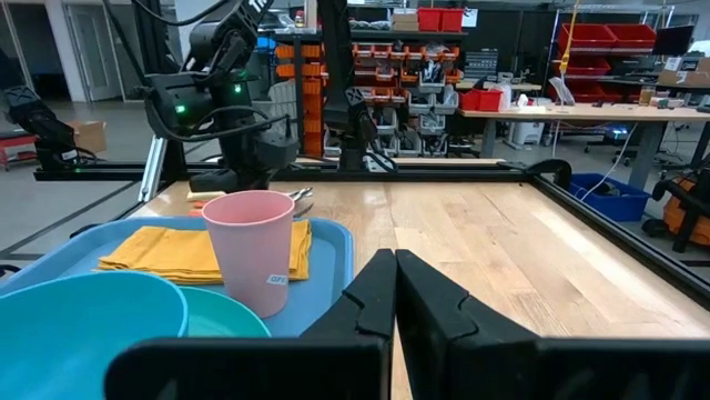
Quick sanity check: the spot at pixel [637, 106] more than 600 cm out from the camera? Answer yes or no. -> no
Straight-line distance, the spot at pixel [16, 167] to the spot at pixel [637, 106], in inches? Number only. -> 198
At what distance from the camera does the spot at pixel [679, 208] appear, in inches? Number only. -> 78
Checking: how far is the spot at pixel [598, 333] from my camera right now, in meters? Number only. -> 0.32
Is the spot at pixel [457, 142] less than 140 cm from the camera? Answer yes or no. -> no
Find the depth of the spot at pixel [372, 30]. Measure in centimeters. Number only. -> 195
